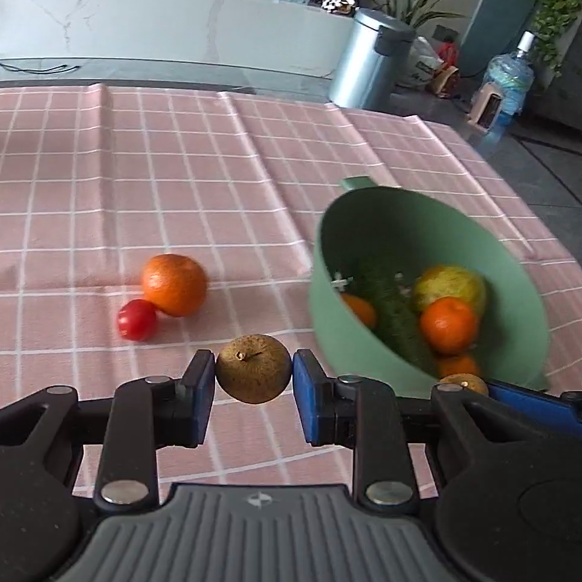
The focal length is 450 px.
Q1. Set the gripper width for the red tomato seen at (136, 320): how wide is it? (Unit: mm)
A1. 27

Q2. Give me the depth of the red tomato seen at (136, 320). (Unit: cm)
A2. 28.2

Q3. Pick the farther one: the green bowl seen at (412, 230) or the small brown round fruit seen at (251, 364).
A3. green bowl

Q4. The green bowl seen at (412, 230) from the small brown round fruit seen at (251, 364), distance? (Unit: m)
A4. 0.278

